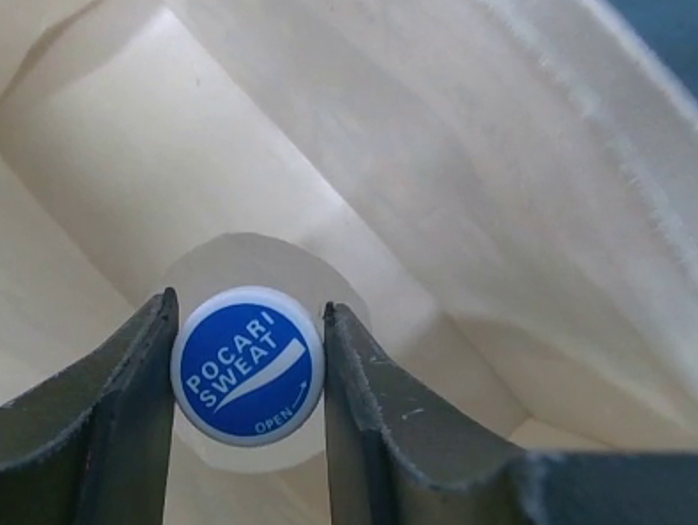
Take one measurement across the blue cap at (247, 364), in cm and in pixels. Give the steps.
Physical span ~ 2.9 cm
Edges: (247, 288), (247, 446)
Apparent span = 446 - 288 = 158 px
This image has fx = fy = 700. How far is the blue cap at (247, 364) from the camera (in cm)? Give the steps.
Depth = focal length * physical span / apparent span = 700 * 2.9 / 158 = 12.8 cm
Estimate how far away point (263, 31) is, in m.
0.278
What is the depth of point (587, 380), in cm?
24.5
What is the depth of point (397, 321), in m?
0.353
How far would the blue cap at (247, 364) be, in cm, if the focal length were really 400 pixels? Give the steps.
Depth = focal length * physical span / apparent span = 400 * 2.9 / 158 = 7.3 cm
